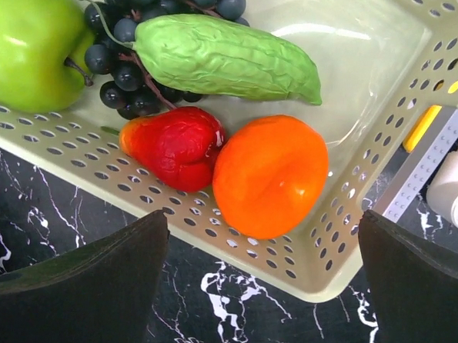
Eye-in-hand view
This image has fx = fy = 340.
Input: Could you tell me the width of the orange at [272, 167] (centimeters)? Number only.
Output: 7.2
